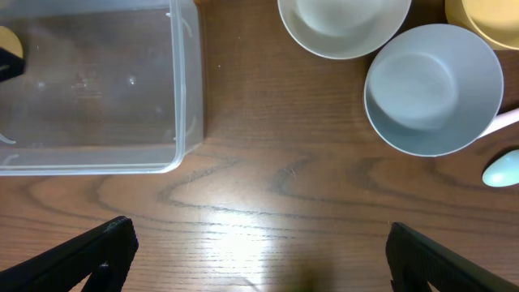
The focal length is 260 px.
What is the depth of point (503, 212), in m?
0.288
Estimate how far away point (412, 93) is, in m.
0.282
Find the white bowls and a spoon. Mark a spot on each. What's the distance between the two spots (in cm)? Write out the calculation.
White bowls: at (433, 90), depth ≈ 27.9 cm
Spoon: at (503, 171), depth ≈ 27.5 cm
Gap across the image ≈ 11.2 cm
Depth gap = 27.9 - 27.5 = 0.4 cm
Total distance = √(gap across the image² + depth gap²) = √(11.2² + 0.4²) = 11.2 cm
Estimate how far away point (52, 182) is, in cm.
33.9
